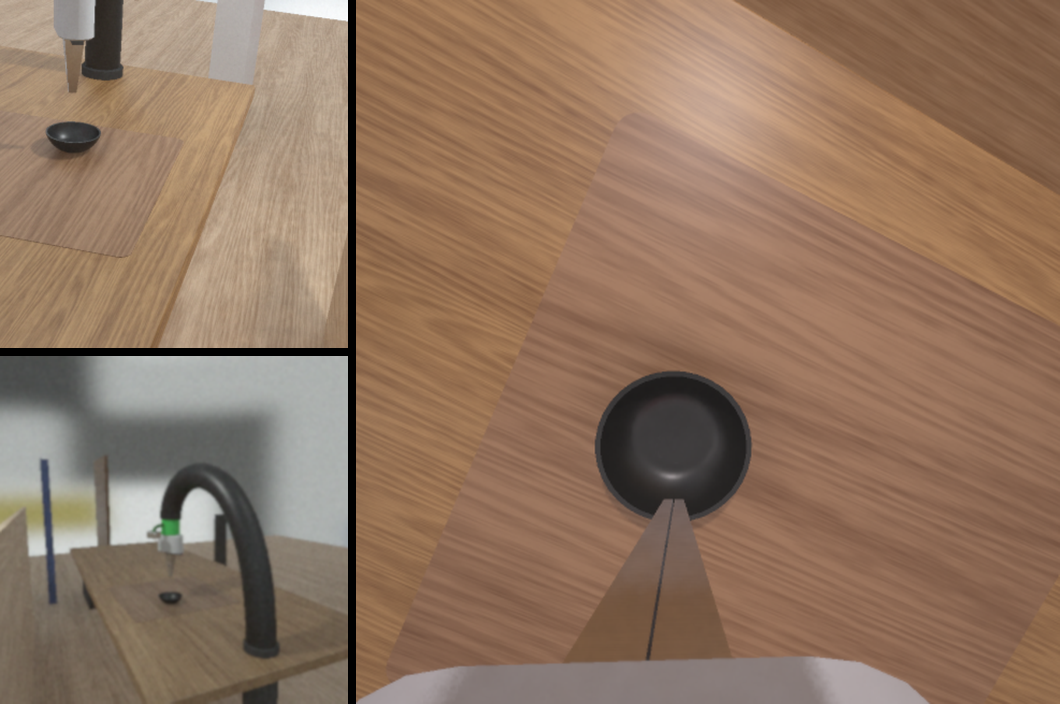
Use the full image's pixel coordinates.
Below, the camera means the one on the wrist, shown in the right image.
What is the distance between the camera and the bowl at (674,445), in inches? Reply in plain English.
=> The bowl at (674,445) is at a depth of 9.6in.
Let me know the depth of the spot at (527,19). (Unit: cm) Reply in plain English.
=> From where the picture was taken, the spot at (527,19) is about 22.6cm away.
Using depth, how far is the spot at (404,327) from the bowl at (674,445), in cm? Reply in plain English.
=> A straight line from the spot at (404,327) to the bowl at (674,445) would be 17.9cm long.
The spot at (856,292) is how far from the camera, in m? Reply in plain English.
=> In camera coordinates, the spot at (856,292) has a depth of 0.248m.
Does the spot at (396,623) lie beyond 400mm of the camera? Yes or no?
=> No
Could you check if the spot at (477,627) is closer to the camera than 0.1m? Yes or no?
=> No
